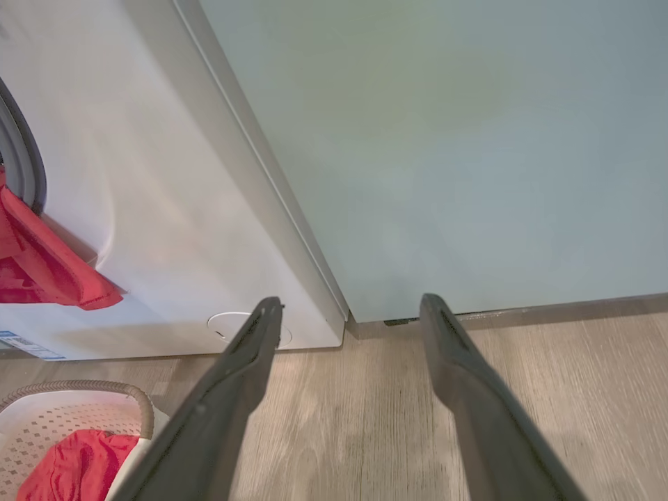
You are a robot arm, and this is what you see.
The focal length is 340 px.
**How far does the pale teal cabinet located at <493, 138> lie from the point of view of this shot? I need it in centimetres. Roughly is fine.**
22 centimetres

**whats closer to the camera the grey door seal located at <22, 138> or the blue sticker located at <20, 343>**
the grey door seal

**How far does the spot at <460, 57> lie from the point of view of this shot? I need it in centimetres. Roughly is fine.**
18 centimetres

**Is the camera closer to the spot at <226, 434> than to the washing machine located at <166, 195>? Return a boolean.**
true

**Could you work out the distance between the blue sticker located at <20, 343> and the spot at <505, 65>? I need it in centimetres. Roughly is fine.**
80 centimetres

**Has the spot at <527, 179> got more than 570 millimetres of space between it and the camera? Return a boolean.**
false

